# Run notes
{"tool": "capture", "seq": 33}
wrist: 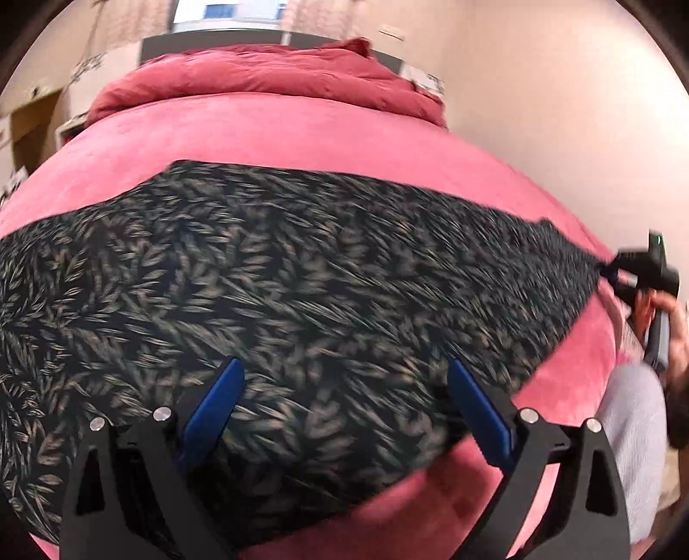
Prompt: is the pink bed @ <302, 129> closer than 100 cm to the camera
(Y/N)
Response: Y

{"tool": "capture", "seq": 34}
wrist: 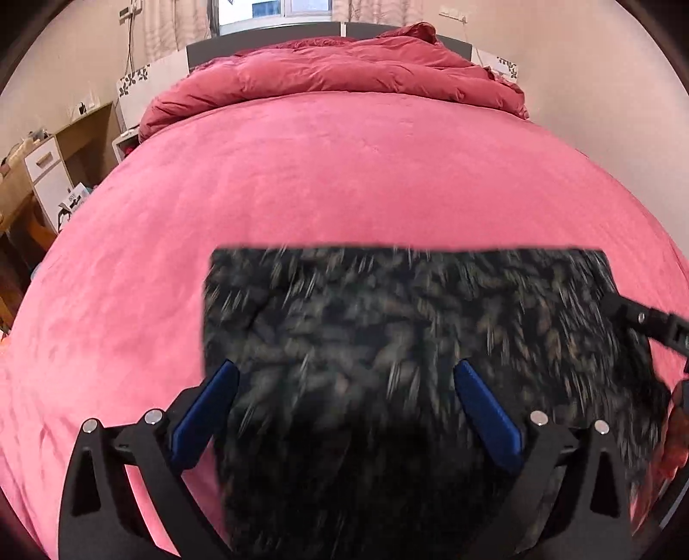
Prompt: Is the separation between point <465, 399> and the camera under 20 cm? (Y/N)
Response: Y

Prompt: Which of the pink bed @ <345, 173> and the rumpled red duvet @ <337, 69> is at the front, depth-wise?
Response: pink bed

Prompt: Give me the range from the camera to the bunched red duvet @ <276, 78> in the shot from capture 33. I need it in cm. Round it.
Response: 73

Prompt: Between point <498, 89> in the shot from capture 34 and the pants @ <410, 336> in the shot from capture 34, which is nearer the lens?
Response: pants @ <410, 336> in the shot from capture 34

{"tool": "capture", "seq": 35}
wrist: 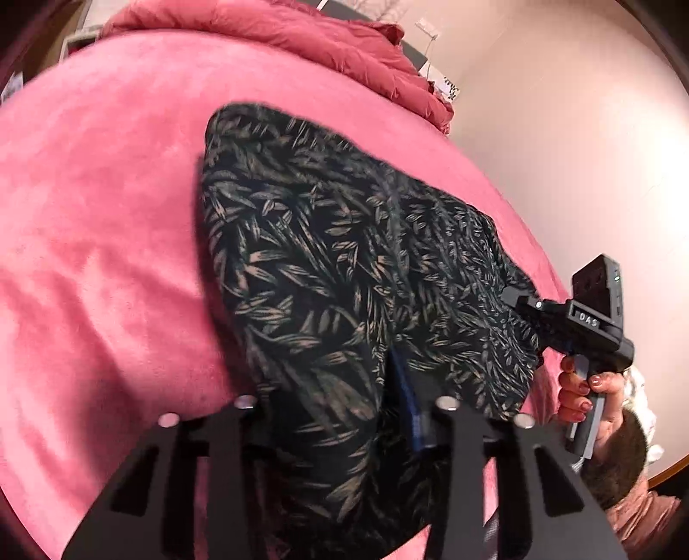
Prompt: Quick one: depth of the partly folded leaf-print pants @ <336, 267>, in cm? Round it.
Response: 11

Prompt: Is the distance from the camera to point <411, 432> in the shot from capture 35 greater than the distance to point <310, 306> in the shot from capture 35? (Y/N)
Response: N

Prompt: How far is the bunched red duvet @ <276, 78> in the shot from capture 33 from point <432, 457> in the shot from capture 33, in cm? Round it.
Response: 111

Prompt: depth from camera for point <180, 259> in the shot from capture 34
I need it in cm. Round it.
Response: 19

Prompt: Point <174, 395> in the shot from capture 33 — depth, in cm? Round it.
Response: 9

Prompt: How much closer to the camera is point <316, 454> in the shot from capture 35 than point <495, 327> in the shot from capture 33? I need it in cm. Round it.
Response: 10

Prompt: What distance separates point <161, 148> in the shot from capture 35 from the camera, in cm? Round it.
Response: 14

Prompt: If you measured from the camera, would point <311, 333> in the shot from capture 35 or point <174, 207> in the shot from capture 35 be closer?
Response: point <311, 333> in the shot from capture 35

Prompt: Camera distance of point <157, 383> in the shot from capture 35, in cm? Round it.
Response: 8

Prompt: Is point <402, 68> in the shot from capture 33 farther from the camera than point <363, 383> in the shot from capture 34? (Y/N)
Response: Y

